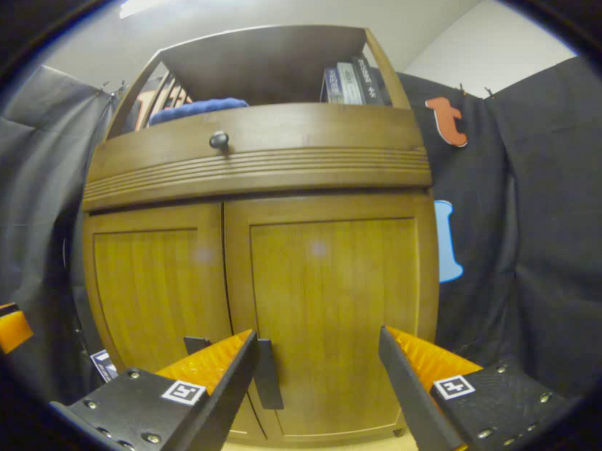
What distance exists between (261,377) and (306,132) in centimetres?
35.1

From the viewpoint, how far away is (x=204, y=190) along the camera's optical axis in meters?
0.255

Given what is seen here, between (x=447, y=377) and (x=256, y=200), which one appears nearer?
(x=447, y=377)

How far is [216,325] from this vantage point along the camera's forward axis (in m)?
0.249

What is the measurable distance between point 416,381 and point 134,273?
13.01 inches

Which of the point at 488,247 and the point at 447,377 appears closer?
the point at 447,377

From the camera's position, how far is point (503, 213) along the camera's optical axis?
663 mm

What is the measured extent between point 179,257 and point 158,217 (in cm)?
6.5

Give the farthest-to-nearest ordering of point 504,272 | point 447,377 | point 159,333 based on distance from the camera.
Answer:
point 504,272 > point 159,333 > point 447,377

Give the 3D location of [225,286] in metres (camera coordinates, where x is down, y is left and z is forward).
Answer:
(0.081, 0.090, 0.256)

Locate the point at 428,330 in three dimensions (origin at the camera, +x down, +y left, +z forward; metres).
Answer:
(0.159, -0.170, 0.245)

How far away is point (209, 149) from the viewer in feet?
0.867

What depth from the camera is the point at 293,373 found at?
236 mm

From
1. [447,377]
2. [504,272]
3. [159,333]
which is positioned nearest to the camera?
[447,377]

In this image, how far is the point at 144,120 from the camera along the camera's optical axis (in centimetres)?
41.0

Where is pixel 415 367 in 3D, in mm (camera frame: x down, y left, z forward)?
(81, -57, 86)

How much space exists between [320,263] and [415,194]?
6.13 inches

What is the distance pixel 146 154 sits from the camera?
0.261 metres

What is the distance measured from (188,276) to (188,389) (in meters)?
0.209

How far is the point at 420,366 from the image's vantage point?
3.38 inches

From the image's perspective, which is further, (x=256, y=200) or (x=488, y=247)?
(x=488, y=247)

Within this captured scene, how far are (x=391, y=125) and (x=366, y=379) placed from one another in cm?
39.7

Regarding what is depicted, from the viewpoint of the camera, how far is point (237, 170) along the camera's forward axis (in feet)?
0.855
